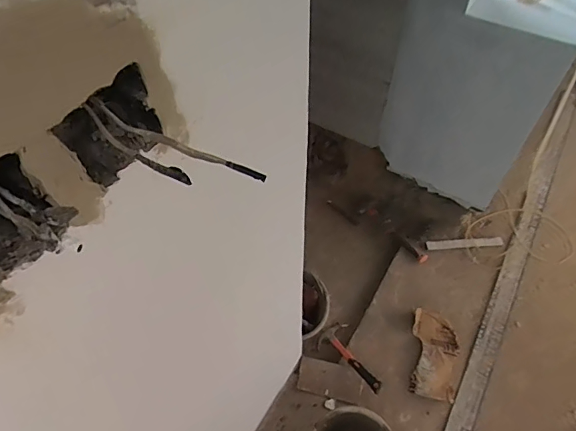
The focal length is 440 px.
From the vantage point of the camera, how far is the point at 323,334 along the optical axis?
149.1cm

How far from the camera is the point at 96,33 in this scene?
22.4 centimetres

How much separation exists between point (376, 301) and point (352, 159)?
546mm

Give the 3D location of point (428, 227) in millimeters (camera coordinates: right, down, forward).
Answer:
(538, 45, 1666)

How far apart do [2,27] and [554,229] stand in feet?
6.257

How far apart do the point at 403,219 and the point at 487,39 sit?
0.769m

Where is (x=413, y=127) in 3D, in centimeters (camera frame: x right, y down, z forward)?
(42.3, -29.7, 146.4)

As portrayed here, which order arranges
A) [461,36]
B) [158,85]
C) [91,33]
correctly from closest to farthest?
[91,33] < [158,85] < [461,36]

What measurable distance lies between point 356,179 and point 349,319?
21.37 inches

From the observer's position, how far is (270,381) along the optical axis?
111.5 centimetres

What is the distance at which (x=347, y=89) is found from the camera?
1537 mm

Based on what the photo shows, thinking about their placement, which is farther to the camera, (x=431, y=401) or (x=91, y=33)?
(x=431, y=401)

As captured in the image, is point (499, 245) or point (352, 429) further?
point (499, 245)

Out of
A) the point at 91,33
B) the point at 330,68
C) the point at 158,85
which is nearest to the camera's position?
the point at 91,33

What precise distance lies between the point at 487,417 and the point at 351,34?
1.287m

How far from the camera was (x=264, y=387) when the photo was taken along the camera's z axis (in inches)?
43.50

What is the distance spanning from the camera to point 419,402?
1.348 meters

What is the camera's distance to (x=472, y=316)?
1524 mm

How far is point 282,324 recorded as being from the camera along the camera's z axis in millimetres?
1085

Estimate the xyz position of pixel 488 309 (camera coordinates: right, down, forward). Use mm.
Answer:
(717, 339, 1562)

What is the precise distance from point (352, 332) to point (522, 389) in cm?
57.5

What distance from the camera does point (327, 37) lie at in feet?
4.710

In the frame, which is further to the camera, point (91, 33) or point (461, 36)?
point (461, 36)
